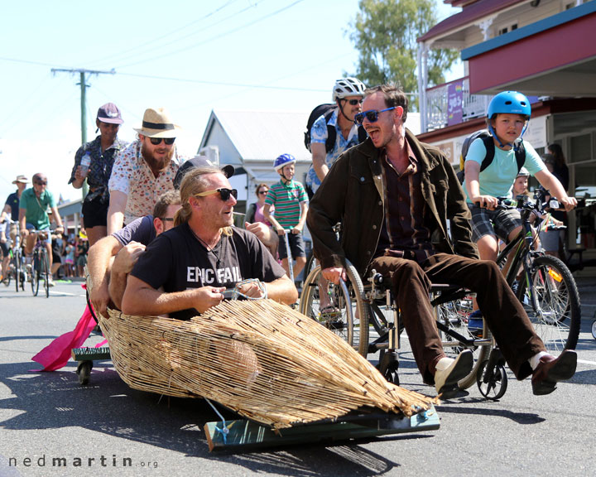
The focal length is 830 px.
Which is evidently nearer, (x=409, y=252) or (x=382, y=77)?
(x=409, y=252)

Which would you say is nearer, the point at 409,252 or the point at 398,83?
the point at 409,252

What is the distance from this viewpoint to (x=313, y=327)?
3879 millimetres

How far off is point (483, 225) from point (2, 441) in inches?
144

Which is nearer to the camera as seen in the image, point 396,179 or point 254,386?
point 254,386

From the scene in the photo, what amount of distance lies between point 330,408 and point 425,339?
1.05 metres

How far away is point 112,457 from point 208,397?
50 centimetres

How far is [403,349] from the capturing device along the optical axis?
733cm

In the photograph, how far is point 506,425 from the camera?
4250 millimetres

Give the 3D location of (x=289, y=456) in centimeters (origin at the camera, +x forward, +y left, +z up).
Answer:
(364, 4, -96)

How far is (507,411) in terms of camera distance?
15.0ft

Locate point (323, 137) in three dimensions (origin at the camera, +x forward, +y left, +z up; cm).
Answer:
(724, -22, 88)

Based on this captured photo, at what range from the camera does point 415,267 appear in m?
4.43

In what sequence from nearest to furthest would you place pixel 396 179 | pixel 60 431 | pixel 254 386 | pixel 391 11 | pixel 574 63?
pixel 254 386
pixel 60 431
pixel 396 179
pixel 574 63
pixel 391 11

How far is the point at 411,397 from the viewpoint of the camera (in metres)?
3.31

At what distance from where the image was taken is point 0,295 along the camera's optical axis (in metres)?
16.7

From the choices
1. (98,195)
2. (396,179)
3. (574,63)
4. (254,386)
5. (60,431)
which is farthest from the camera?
(574,63)

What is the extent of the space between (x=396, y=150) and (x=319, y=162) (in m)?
1.92

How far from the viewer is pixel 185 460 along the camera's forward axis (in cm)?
363

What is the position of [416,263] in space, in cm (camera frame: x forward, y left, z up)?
(446, -64, -14)

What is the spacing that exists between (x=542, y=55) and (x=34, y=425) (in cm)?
1240

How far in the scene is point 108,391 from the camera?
546 centimetres

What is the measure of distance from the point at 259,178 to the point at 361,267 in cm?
3040
